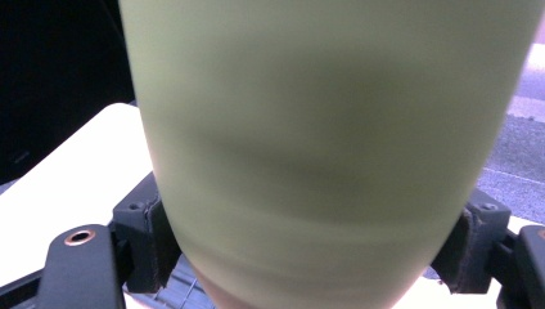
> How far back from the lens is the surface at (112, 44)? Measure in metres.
around 1.150m
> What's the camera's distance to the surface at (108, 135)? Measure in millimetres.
around 465mm
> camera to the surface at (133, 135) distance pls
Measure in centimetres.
around 46.1cm
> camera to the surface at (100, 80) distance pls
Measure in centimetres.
around 115.7cm
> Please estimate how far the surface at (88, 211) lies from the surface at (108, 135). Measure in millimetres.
around 145mm
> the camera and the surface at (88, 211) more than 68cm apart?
no
